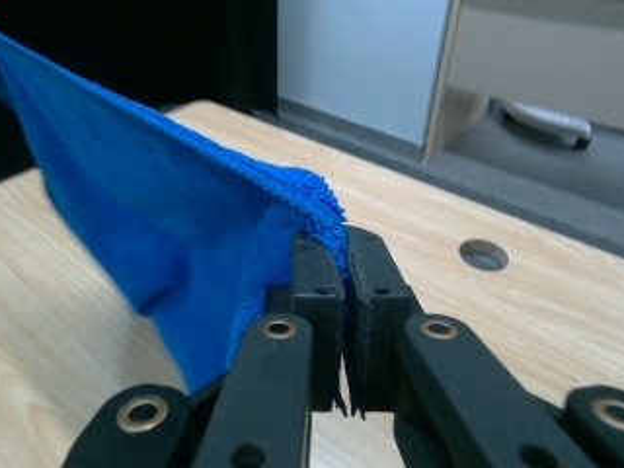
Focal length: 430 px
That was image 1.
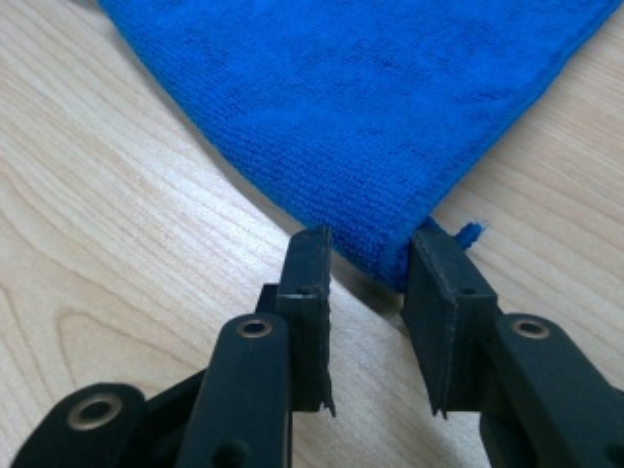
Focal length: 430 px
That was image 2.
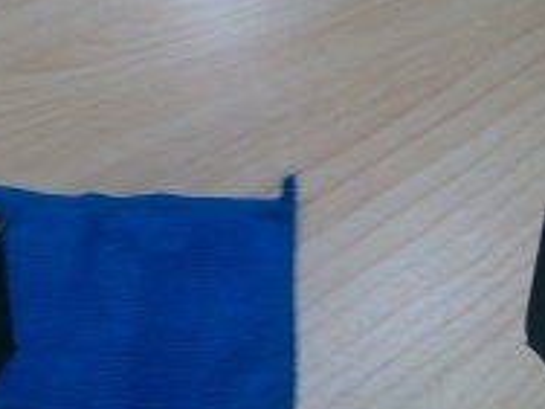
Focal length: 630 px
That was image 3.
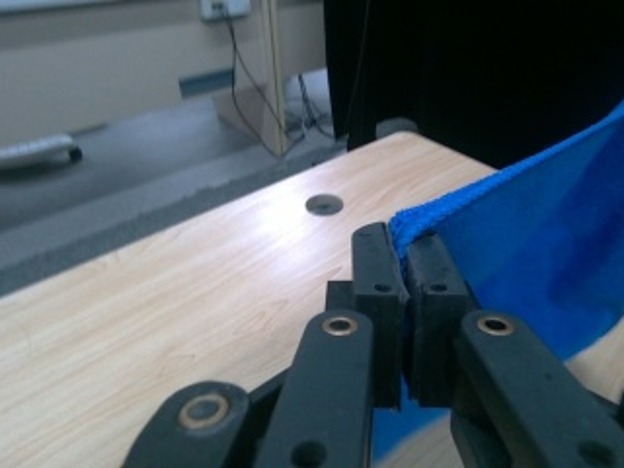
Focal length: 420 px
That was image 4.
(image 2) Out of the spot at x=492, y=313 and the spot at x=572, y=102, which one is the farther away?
The spot at x=572, y=102
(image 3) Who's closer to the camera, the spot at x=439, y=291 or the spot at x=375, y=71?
The spot at x=439, y=291
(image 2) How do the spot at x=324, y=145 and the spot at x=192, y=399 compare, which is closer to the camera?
The spot at x=192, y=399
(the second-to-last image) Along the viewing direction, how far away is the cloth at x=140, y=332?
18 cm
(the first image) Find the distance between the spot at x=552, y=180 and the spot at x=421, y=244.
143 cm
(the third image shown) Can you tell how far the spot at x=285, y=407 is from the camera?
17 cm
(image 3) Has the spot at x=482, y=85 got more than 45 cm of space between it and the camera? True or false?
False
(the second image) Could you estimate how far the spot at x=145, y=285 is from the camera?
12 cm
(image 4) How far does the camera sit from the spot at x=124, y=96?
146 cm
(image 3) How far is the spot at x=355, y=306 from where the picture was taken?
19 cm
